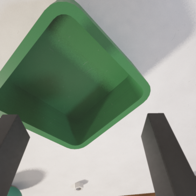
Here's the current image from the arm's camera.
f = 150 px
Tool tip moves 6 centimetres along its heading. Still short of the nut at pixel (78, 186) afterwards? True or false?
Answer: False
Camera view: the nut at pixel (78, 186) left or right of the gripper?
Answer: Looks like left.
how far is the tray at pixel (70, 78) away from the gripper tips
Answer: I'd put it at 7.4 centimetres.
